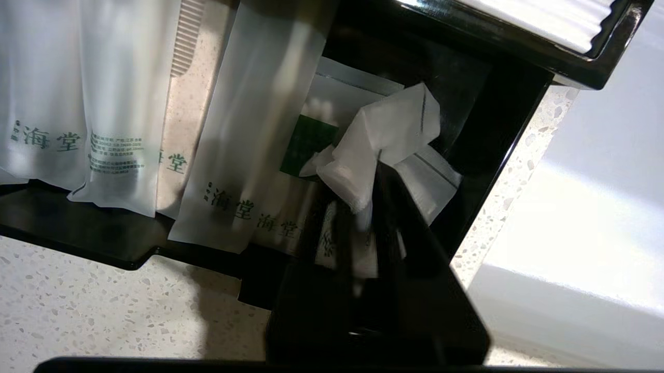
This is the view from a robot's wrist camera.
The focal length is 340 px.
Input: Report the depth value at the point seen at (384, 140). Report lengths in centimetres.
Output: ~13.0 cm.
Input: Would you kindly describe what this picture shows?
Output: A dark gripper reaches into a black tray holding a crumpled white piece and several pale, translucent packets with printed characters, all on a speckled surface.
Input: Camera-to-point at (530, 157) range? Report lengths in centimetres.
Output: ~18.2 cm.
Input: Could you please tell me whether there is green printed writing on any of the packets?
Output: Yes, some of the packets have green printed writing on them.
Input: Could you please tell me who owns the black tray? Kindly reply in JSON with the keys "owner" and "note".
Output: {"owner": null, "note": "The photo cannot show who owns the black tray."}
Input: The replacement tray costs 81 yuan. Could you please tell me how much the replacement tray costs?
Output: The replacement tray costs 81 yuan.
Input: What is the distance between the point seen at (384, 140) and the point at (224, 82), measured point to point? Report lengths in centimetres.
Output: ~7.4 cm.
